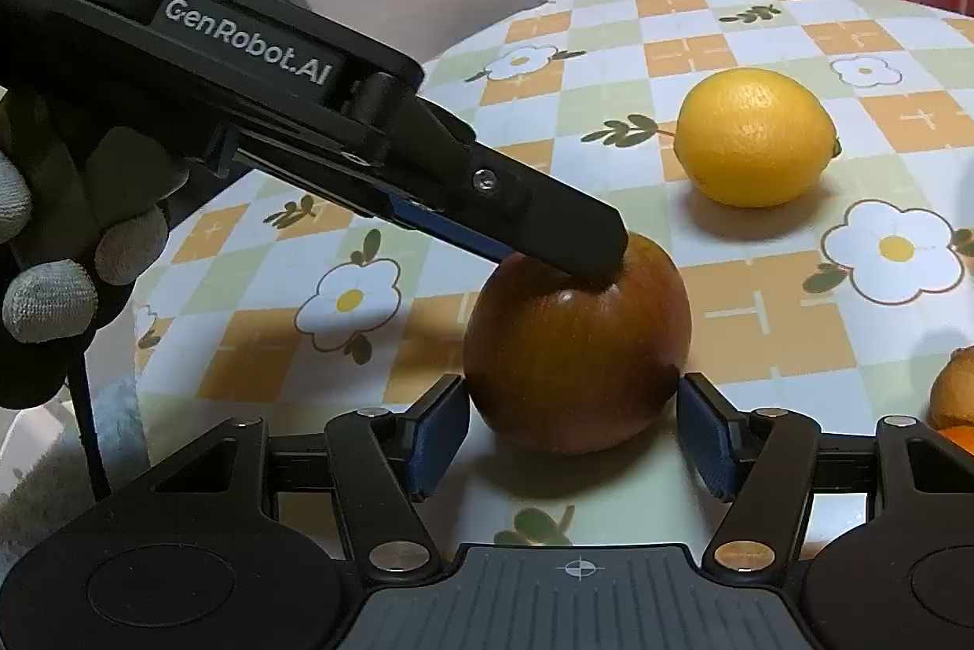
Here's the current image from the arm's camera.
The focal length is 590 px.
If a sheet were pulled sideways across the picture so it covered the table lemon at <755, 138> before the brown fruit at <567, 369>, which side would it come from, right or left?
[a] left
[b] right
[b]
If paper is unrolled rightward across the image from beyond both, which of the brown fruit at <567, 369> or the table lemon vanishes under it second?
[a] the table lemon
[b] the brown fruit
[a]
If fog creeps into the image from the bottom edge, which of the brown fruit at <567, 369> or the table lemon is swallowed first?
[a] the table lemon
[b] the brown fruit
[b]
With y pointing up, when moving the mouse from the table lemon to the brown fruit at <567, 369>, is the vertical offset negative or positive?
[a] positive
[b] negative
[b]
